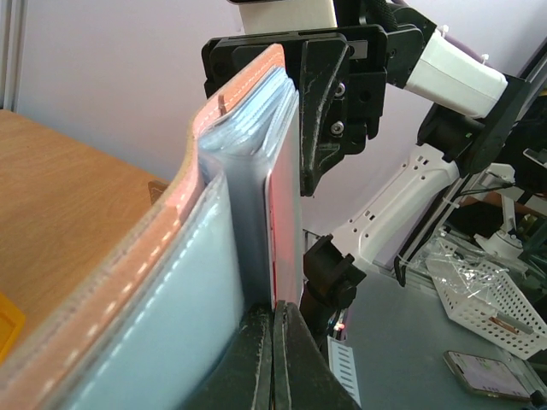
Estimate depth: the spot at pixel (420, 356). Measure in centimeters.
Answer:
~59.7 centimetres.
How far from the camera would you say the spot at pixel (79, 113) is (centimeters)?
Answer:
~76.7 centimetres.
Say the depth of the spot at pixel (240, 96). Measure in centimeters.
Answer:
~8.5 centimetres.
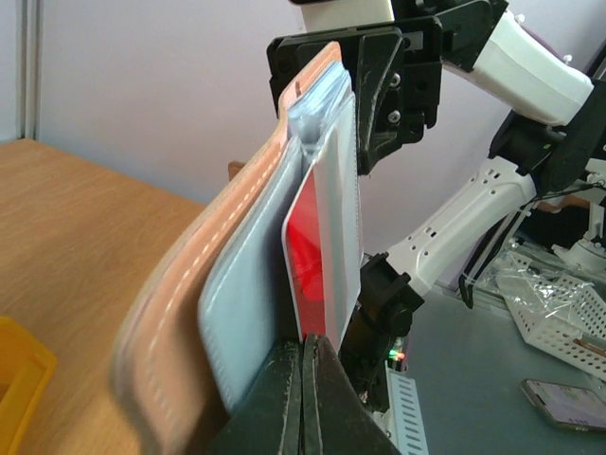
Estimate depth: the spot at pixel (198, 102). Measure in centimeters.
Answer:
~73.5 centimetres.
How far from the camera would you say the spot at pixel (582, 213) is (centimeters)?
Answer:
~114.8 centimetres.
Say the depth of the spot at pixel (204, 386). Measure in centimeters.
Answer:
~7.0 centimetres.
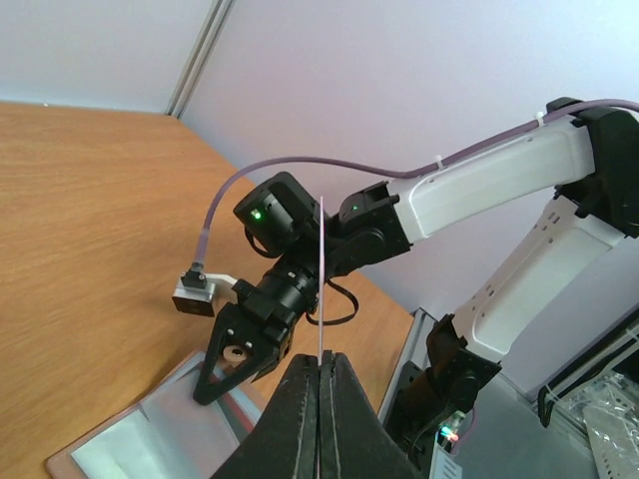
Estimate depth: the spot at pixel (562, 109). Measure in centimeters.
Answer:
~35.5 centimetres.
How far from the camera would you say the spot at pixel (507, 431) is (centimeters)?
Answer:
~63.8 centimetres.
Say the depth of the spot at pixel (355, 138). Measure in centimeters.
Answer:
~78.5 centimetres.
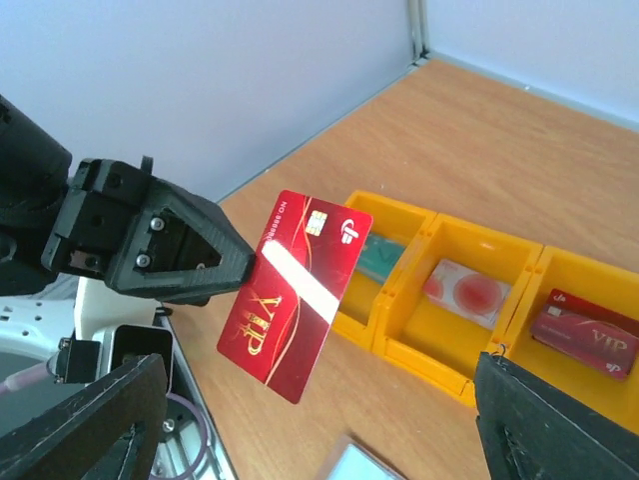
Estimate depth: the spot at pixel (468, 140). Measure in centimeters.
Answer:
~64.3 centimetres.
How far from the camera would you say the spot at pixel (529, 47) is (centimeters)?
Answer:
~65.5 centimetres.
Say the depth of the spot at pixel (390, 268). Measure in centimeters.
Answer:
~51.5 centimetres.
